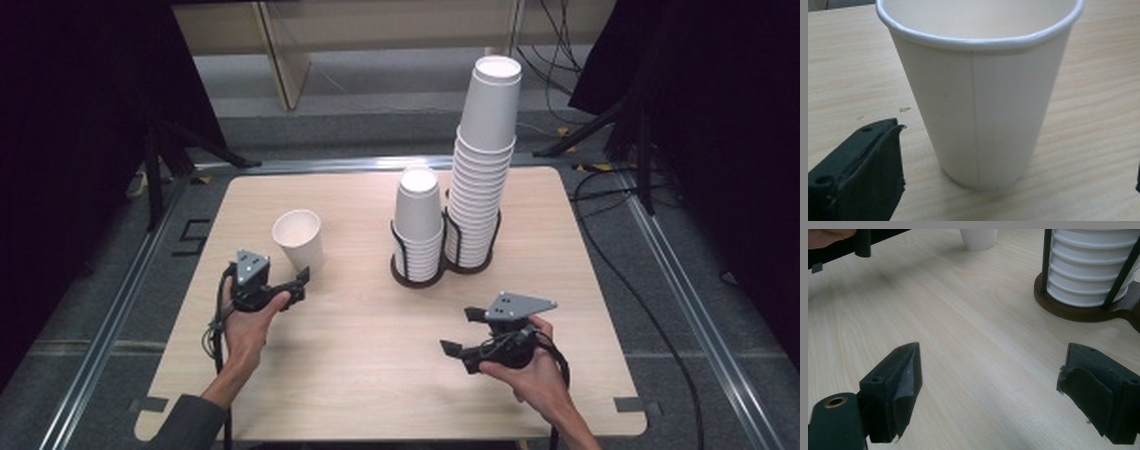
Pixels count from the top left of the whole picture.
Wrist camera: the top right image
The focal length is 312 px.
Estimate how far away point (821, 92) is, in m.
0.25
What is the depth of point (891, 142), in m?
0.09
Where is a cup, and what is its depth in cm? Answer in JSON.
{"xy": [980, 75], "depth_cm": 11.4}
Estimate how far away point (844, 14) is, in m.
0.36
